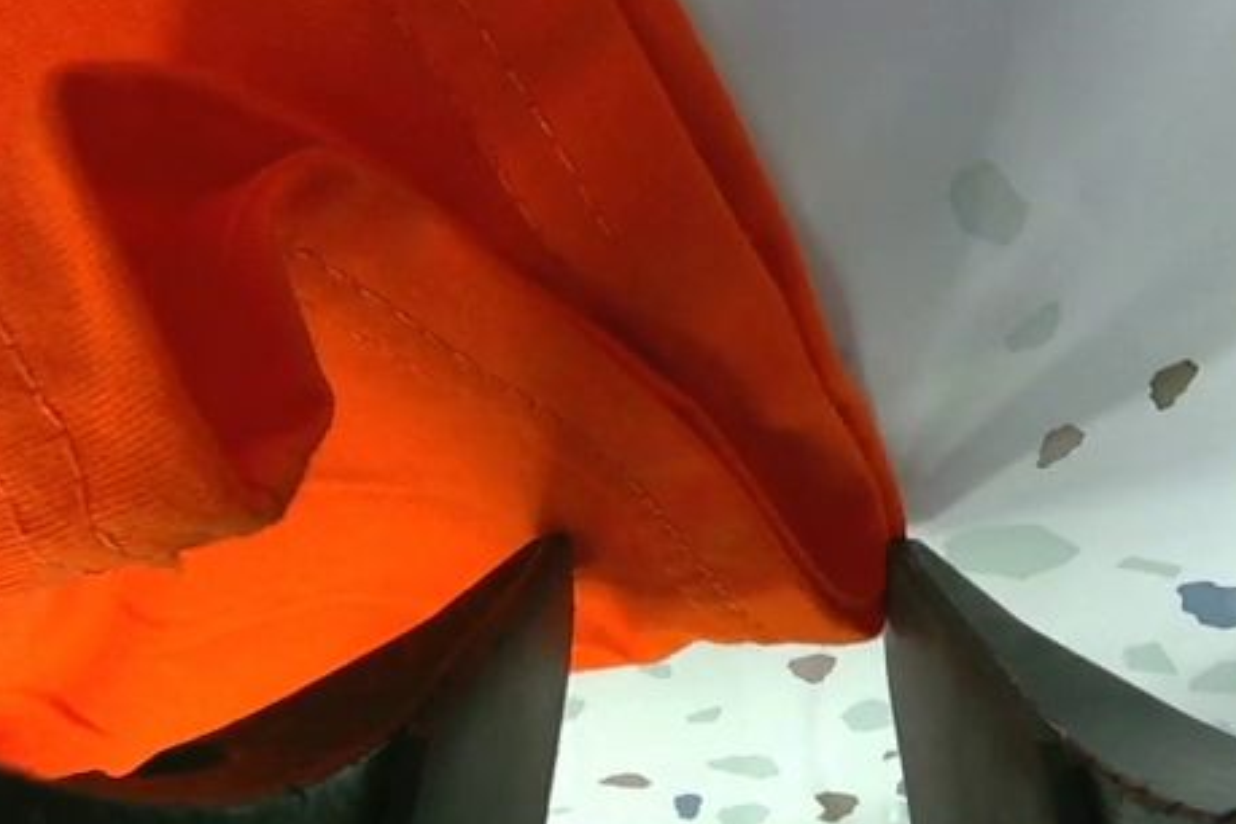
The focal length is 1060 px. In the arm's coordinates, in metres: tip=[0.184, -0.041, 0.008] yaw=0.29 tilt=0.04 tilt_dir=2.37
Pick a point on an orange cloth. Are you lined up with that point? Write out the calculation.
Orange cloth: at (286, 92)
Where the gripper would land: (725, 561)
Gap right in the image: about -0.039 m
Gap up in the image: about 0.073 m
Image right, in the arm's axes = (cos(yaw), sin(yaw)) = (cos(0.29), sin(0.29)) = (0.958, 0.286)
Image up, in the arm's axes = (-sin(yaw), cos(yaw)) = (-0.286, 0.958)
Move = gap right * image right + gap up * image up = -0.039 * (0.958, 0.286) + 0.073 * (-0.286, 0.958) = (-0.058, 0.059) m
New position = tip + move = (0.184, -0.041) + (-0.058, 0.059) = (0.126, 0.018) m
Distance to move = sqrt((-0.058)^2 + 0.059^2) = 0.083 m
Lined up (within 0.02 m)? 0.083 >= 0.02, so no
